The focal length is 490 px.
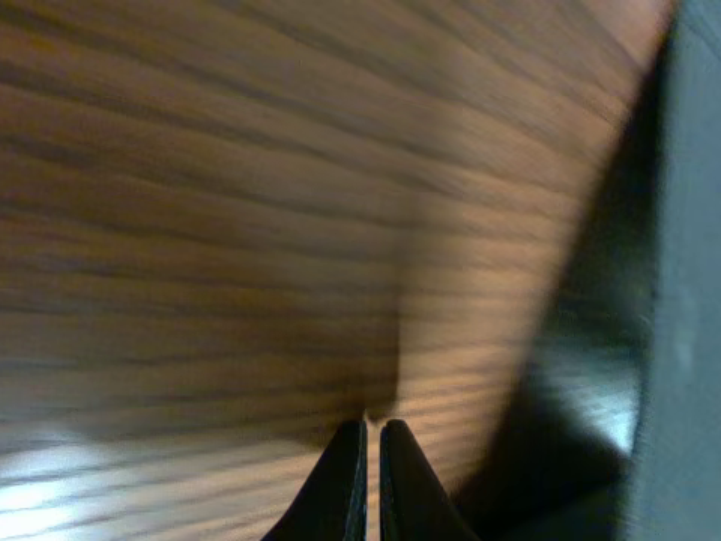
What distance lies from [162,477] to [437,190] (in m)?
0.06

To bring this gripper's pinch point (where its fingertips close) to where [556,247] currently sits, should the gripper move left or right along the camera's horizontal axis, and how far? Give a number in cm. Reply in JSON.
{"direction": "right", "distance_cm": 4.2}

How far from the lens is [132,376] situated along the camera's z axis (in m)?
0.07

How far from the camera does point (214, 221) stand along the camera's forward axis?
6.1 centimetres

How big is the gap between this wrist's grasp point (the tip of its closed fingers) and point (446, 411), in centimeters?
3.0

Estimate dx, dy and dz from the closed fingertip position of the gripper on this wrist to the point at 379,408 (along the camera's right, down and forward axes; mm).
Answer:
(3, -5, 6)

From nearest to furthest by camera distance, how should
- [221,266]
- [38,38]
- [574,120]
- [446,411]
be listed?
[38,38]
[221,266]
[574,120]
[446,411]

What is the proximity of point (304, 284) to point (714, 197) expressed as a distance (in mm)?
89

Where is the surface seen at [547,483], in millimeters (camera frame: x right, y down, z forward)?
(75, 85, 193)

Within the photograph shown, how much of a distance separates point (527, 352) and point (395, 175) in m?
0.07

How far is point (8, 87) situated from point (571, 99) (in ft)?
0.26

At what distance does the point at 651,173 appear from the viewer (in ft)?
0.36

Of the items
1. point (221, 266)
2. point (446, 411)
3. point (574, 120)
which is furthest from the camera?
point (446, 411)

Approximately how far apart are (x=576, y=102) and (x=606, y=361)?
10.4 cm

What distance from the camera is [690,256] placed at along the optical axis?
0.09 m

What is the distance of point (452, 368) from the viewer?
0.11 meters

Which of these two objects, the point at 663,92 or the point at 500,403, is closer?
the point at 663,92

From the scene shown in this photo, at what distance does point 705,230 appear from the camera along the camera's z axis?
99 mm

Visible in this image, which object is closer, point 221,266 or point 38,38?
point 38,38

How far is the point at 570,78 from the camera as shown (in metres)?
0.08

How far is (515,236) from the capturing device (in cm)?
9.6

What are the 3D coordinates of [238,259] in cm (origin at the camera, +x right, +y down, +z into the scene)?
(-1.6, -0.2, 6.5)

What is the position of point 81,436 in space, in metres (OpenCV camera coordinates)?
(-0.038, 0.023, 0.067)

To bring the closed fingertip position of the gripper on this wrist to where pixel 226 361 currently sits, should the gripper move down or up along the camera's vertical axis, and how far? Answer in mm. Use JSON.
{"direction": "up", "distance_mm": 20}

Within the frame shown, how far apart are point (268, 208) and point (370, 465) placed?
7.0 cm

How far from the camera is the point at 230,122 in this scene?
0.06 meters

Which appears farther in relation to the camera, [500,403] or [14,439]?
[500,403]
